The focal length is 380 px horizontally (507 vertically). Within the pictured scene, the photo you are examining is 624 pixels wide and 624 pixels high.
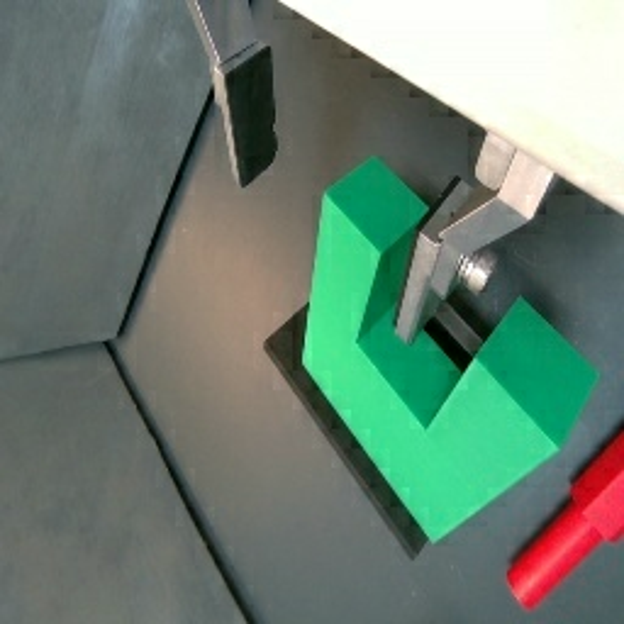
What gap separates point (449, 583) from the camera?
8.43 inches

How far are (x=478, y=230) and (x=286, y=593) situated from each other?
0.816 ft

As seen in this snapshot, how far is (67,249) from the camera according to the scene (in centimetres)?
32.2

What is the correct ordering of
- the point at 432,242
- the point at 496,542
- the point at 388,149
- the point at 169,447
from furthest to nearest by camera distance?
the point at 169,447 → the point at 388,149 → the point at 496,542 → the point at 432,242

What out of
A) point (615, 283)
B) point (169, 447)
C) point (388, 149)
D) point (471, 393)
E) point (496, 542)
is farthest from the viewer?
point (169, 447)

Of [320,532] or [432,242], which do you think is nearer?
[432,242]

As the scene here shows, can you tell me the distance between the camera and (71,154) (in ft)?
0.972

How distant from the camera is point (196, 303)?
1.025ft

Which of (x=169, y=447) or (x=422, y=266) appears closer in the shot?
(x=422, y=266)

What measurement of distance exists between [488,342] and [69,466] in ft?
1.118

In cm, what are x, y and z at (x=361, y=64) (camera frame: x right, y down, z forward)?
(3.5, -11.5, 23.5)

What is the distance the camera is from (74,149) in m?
0.295

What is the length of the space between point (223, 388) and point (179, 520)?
91 mm

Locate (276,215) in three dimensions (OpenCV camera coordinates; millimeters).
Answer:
(-20, -51, 270)

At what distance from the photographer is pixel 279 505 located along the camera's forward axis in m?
0.273

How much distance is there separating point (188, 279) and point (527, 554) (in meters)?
0.267

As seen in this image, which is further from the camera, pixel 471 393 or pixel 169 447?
pixel 169 447

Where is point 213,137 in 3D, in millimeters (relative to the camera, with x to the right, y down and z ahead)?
(-72, -103, 299)

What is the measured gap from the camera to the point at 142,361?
0.349 meters

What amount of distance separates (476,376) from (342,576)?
0.174 meters

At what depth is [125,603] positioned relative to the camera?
11.13 inches

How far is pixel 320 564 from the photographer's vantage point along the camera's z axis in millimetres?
257

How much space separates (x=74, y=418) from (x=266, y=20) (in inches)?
11.76
